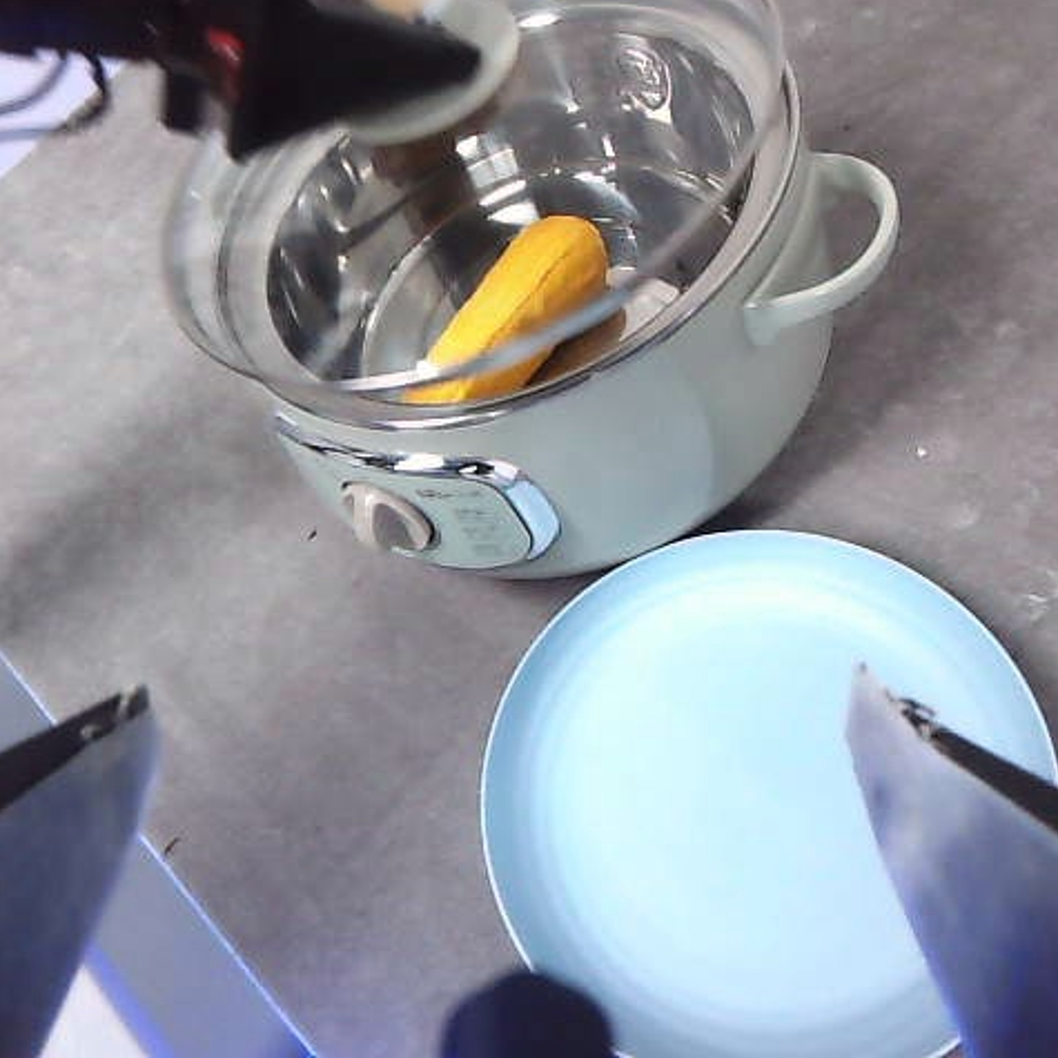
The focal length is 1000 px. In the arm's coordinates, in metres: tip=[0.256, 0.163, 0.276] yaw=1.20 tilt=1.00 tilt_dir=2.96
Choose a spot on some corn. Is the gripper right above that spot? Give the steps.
Corn: pixel (513, 308)
Where the gripper would land: (714, 1019)
Offset right in the image ≈ -0.047 m
Offset up in the image ≈ 0.260 m
Image right, in the arm's axes = (cos(yaw), sin(yaw)) = (cos(1.20), sin(1.20)) = (0.362, 0.932)
Image up, in the arm's axes = (-sin(yaw), cos(yaw)) = (-0.932, 0.362)
Move = offset right × image right + offset up × image up = -0.047 × (0.362, 0.932) + 0.260 × (-0.932, 0.362) = (-0.259, 0.050) m
Target = tip + move = (0.256, 0.163) + (-0.259, 0.050) = (-0.003, 0.213) m
Length of the move = √((-0.259)² + 0.050²) = 0.264 m
Lined up (within 0.02 m)? 0.264 ≥ 0.02, so no
